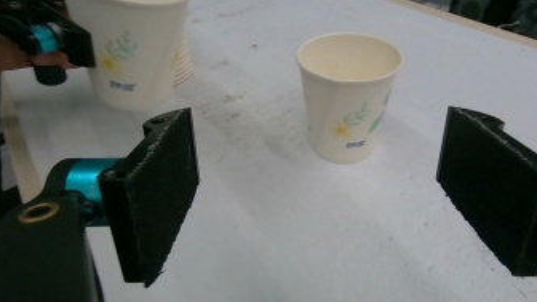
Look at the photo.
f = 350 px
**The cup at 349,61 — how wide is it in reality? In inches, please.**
2 inches.

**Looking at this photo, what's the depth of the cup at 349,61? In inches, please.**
11 inches.

